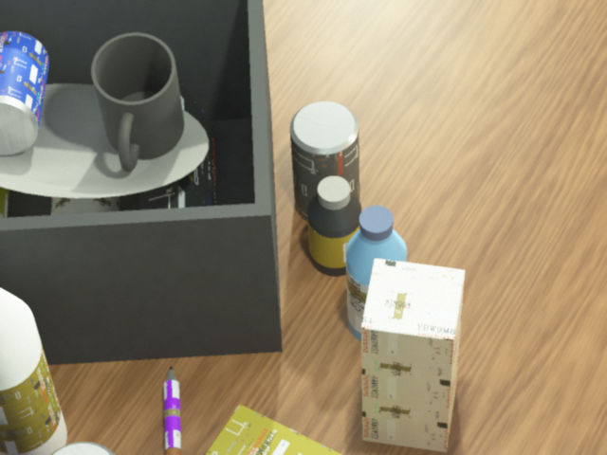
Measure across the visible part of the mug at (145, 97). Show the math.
Physical size ≈ 7.3 cm
Edges: (100, 109), (178, 90)
Size in the image = √((178 - 100)² + (109 - 90)²) = 80 px
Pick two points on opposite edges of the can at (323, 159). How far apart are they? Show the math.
Physical size ≈ 6.4 cm
Edges: (292, 161), (359, 157)
Size in the image = √((359 - 292)² + (161 - 157)²) = 67 px
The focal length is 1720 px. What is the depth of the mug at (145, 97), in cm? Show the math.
Depth = focal length · physical size / size in the image = 1720 · 7.3 / 80 = 156.9 cm
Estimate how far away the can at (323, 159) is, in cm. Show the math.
Depth = focal length · physical size / size in the image = 1720 · 6.4 / 67 = 164.3 cm
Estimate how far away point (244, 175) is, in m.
1.754
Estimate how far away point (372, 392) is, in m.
1.500
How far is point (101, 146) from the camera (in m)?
1.631
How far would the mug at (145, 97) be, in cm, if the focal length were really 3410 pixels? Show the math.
Depth = focal length · physical size / size in the image = 3410 · 7.3 / 80 = 311.2 cm
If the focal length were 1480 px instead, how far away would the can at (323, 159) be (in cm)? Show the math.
Depth = focal length · physical size / size in the image = 1480 · 6.4 / 67 = 141.4 cm
